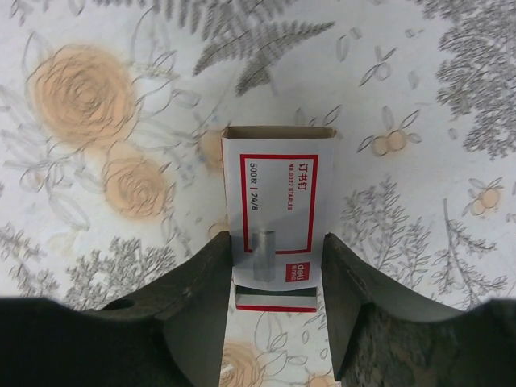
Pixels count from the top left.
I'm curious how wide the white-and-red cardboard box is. 3.6 cm.
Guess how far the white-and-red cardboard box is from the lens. 11.9 cm.
